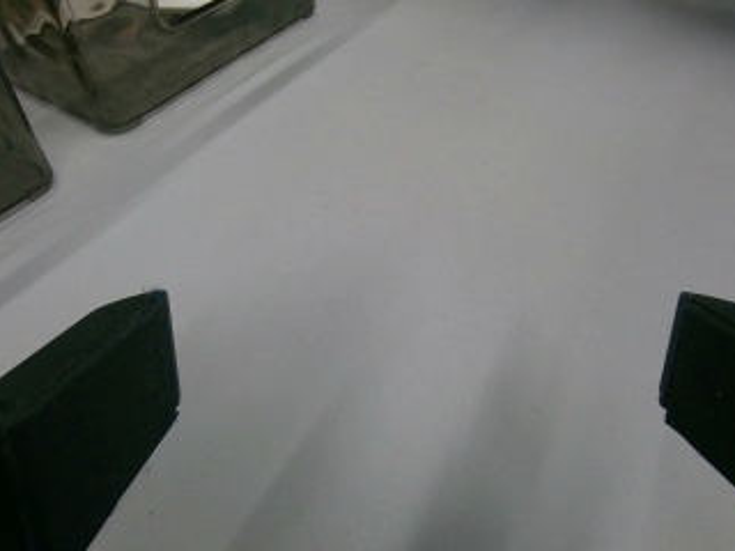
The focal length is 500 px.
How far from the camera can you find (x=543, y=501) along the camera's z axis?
0.422 ft

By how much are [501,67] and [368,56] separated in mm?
71

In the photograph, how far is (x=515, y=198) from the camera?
0.657 feet

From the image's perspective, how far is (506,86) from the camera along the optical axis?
0.25 meters

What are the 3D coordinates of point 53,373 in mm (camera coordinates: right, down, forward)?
(-39, 12, 62)

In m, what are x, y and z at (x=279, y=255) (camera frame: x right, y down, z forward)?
(-0.030, -0.007, 0.173)

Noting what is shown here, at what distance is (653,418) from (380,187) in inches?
4.84

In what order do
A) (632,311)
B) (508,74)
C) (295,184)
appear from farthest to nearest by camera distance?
(508,74) > (295,184) > (632,311)

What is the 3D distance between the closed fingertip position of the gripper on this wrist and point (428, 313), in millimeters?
51

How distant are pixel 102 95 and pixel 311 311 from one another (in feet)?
0.40

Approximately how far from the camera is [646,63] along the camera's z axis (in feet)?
0.91

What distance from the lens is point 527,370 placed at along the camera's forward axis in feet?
0.50

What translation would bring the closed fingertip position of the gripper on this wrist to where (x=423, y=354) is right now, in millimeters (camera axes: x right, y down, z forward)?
(6, 18, 41)

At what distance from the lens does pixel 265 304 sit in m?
0.16

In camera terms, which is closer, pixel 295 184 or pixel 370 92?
pixel 295 184

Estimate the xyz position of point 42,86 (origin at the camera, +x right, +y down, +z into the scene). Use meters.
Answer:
(-0.133, -0.078, 0.203)

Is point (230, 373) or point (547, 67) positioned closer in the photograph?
point (230, 373)

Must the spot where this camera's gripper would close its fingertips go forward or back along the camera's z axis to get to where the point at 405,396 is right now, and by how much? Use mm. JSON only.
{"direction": "forward", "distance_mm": 32}

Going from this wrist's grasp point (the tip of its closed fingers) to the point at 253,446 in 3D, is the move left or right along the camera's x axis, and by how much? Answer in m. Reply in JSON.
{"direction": "left", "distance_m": 0.042}

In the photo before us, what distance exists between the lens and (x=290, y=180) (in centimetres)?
19.7

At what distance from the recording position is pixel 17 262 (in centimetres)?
16.3

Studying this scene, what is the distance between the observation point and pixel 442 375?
14.9cm

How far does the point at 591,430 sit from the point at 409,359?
0.06 m

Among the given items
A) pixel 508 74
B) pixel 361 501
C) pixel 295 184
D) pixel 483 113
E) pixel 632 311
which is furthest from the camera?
pixel 508 74

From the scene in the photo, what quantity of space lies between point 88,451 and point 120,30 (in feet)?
0.56

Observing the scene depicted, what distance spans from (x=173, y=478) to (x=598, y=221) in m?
0.17

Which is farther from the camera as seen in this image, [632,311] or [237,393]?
[632,311]
